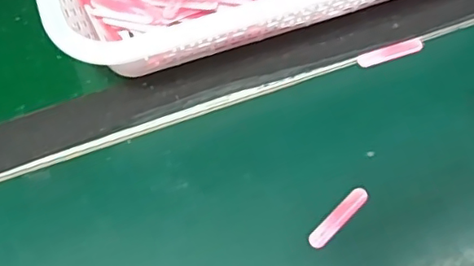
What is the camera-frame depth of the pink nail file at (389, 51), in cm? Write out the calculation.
Edges: (356, 63), (423, 42)
Actual size across the line of sight: about 5.2 cm
Size in pixels = sqrt((423 - 356)^2 + (63 - 42)^2) = 70 px
Focal length: about 570 px
Distance = focal length * actual size / size in pixels = 570 * 5.2 / 70 = 42.3 cm
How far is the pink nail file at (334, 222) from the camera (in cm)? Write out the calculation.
Edges: (365, 190), (311, 246)
Actual size across the line of sight: about 5.1 cm
Size in pixels = sqrt((365 - 311)^2 + (246 - 190)^2) = 78 px
Distance = focal length * actual size / size in pixels = 570 * 5.1 / 78 = 37.3 cm
